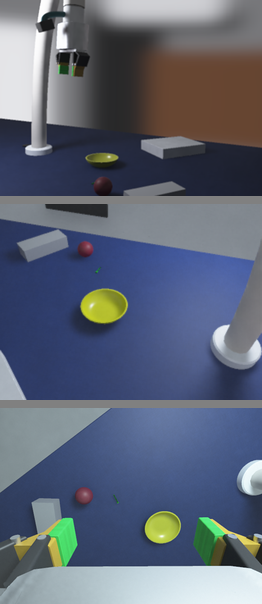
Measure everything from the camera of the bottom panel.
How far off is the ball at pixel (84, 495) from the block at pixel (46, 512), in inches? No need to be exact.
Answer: 4
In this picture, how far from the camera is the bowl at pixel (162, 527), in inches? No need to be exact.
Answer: 17
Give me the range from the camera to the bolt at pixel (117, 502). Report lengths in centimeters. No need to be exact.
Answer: 39
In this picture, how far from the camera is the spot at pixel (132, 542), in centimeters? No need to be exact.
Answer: 44
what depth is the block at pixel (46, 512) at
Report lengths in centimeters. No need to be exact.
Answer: 35
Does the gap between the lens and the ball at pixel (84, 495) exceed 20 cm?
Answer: yep
